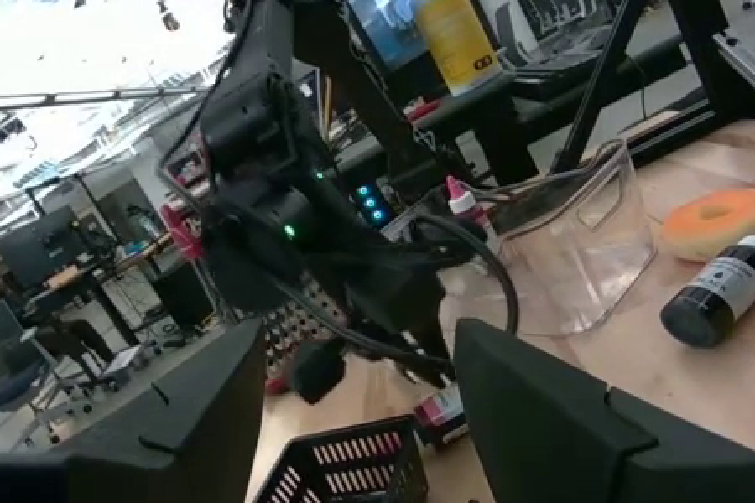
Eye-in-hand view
Input: For the tool to point directly at the black basket at 344,492, does it move up or down in the camera picture?
Output: down
Input: gripper pushed 0.38 metres where it points... still short of the black basket at 344,492? Return a boolean.
Output: False
